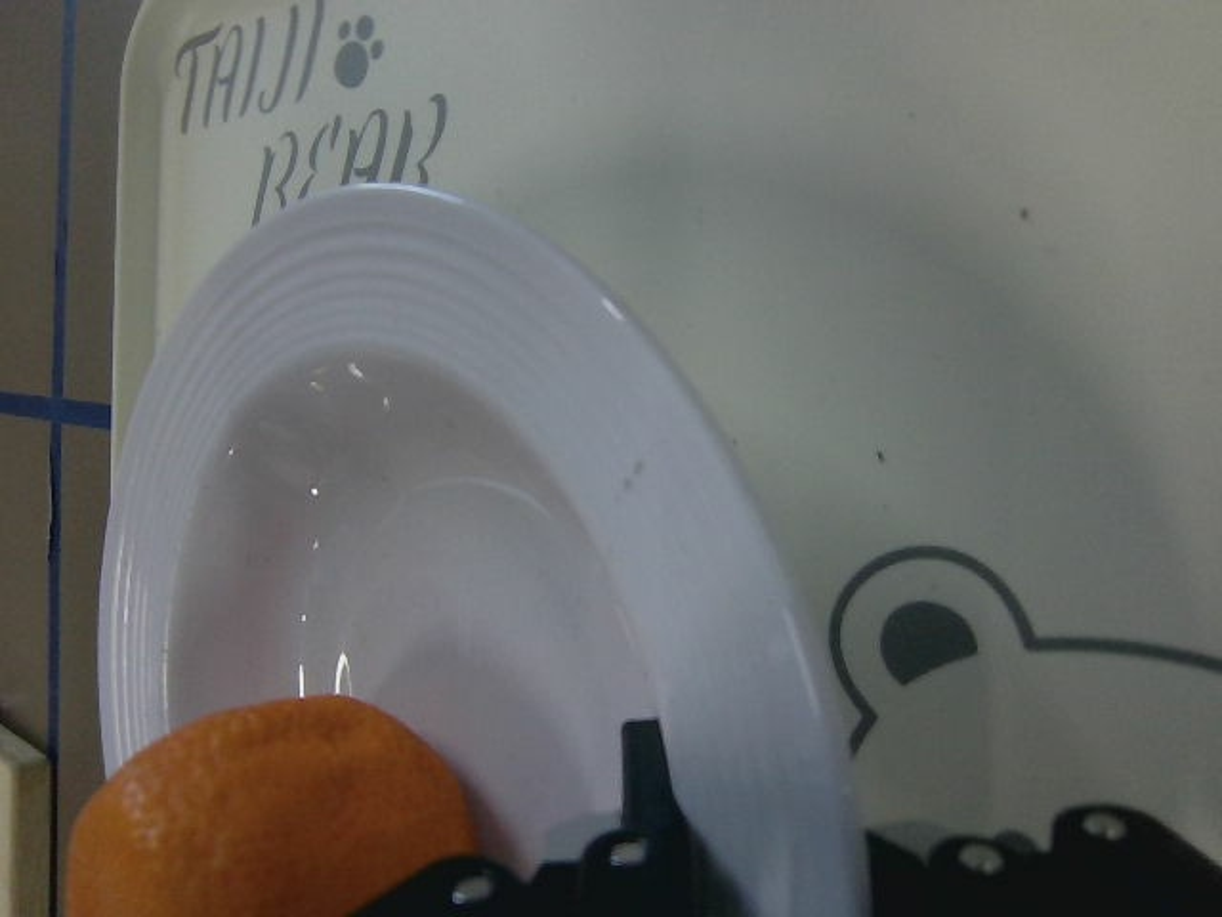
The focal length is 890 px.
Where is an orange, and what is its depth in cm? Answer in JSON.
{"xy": [281, 807], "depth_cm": 15.9}
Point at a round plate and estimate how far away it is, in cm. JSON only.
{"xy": [422, 486], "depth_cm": 18.1}
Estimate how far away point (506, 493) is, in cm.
16.7
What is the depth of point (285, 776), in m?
0.164
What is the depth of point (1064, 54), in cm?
14.8
